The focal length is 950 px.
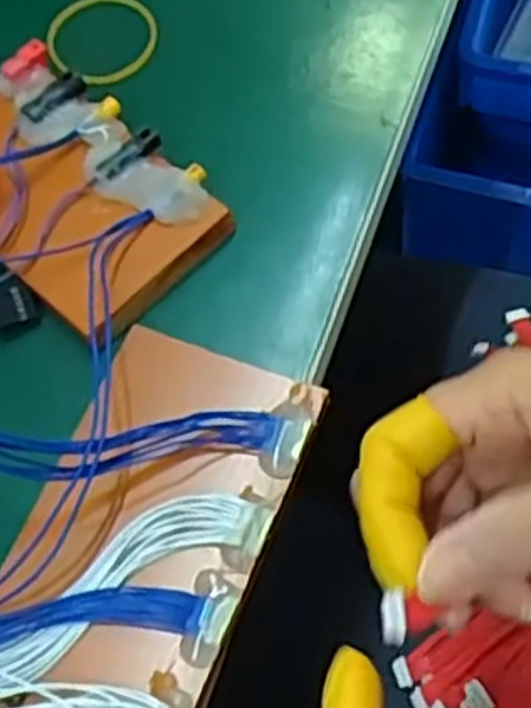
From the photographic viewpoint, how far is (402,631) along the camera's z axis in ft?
0.86

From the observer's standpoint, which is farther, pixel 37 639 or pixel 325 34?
pixel 325 34

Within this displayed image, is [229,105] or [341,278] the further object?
[229,105]

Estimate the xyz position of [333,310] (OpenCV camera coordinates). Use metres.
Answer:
(0.025, -0.016, 0.345)

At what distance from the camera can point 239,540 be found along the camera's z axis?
293mm

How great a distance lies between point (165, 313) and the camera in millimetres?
344

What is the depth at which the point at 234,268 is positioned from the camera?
356 mm

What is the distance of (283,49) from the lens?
1.339 feet

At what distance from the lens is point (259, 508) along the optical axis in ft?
0.98

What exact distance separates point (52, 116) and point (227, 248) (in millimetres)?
89

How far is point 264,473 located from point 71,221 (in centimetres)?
12.6

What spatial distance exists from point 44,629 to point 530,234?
1.782 ft

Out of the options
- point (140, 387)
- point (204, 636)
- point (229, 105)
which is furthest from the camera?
point (229, 105)

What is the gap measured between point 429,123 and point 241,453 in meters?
0.53

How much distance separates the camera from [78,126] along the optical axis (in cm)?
37.4

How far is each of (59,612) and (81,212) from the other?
5.90 inches

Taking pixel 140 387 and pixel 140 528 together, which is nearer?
pixel 140 528

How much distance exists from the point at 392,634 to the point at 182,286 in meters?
0.15

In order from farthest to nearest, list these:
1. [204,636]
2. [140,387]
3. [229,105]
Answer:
[229,105], [140,387], [204,636]

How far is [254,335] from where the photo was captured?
341 mm

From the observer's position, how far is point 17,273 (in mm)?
351

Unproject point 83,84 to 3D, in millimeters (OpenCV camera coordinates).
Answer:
(-72, -107, 383)

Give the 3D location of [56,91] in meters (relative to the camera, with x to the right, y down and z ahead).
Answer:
(-0.082, -0.103, 0.380)
